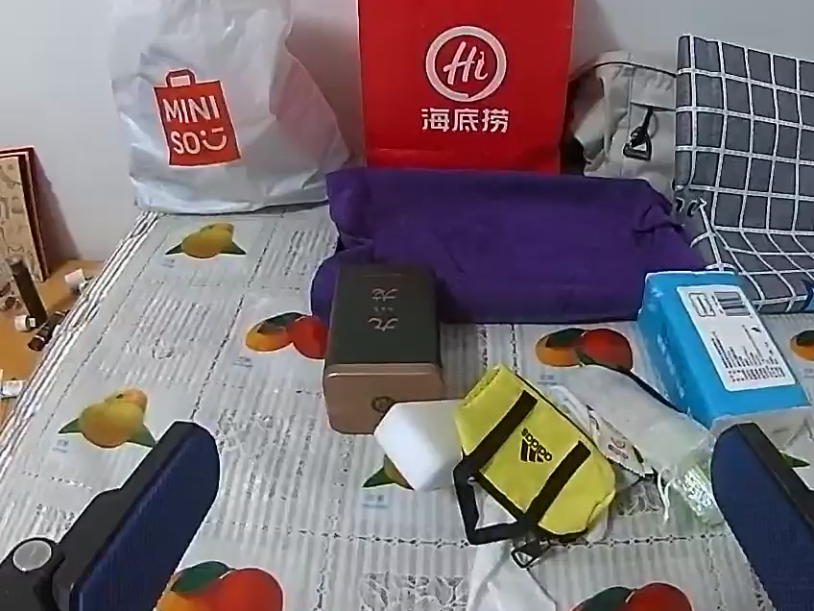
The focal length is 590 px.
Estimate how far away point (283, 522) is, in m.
0.34
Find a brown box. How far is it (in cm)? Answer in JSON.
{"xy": [386, 352], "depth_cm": 38.9}
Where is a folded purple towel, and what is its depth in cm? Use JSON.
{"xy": [506, 241], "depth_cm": 60.4}
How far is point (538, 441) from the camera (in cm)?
34.3
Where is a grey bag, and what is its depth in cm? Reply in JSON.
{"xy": [621, 116], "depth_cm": 66.1}
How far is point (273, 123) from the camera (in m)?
0.55
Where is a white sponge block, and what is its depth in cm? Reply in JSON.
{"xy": [417, 445], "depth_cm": 32.9}
